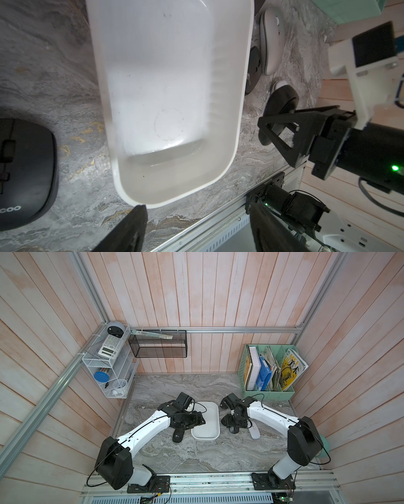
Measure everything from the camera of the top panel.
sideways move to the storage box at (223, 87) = right 4 cm
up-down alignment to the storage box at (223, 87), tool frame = up 4 cm
